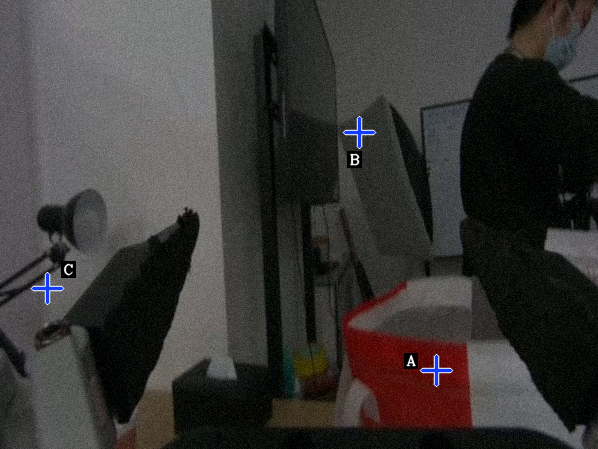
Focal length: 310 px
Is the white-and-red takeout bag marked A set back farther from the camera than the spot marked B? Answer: no
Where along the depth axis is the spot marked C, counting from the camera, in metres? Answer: 1.05 metres.
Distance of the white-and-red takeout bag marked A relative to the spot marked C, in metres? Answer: Roughly 1.26 metres.
